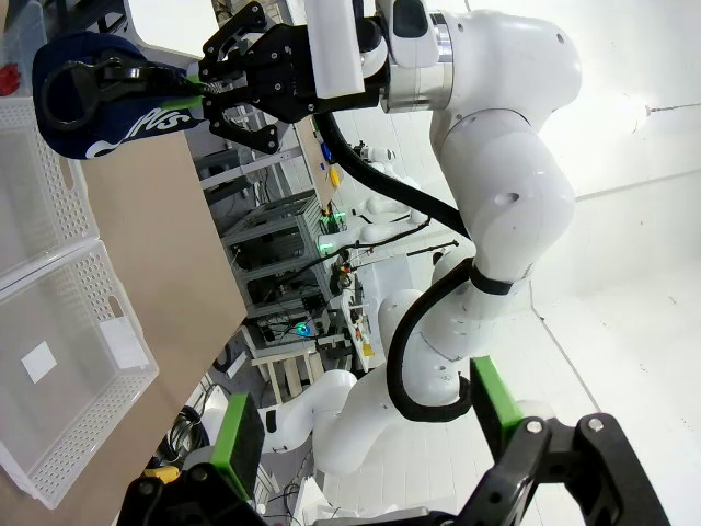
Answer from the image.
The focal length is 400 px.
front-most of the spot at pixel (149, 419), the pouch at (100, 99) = pouch at (100, 99)
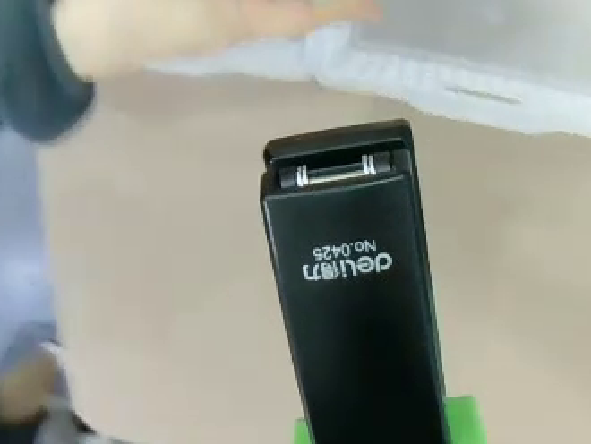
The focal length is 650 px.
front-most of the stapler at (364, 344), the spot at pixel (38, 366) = stapler at (364, 344)
